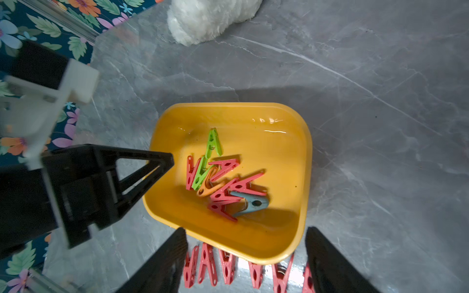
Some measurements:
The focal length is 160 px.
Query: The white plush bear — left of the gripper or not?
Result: yes
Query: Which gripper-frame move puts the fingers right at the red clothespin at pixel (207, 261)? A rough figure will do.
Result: left by 50 mm, down by 172 mm, forward by 84 mm
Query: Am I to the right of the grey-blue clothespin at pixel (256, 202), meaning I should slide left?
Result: no
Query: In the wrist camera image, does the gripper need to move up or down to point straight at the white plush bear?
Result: up
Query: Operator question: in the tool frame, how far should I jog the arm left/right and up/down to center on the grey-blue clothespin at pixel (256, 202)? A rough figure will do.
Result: right by 22 mm, down by 85 mm
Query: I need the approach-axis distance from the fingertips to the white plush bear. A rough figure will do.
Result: 205 mm
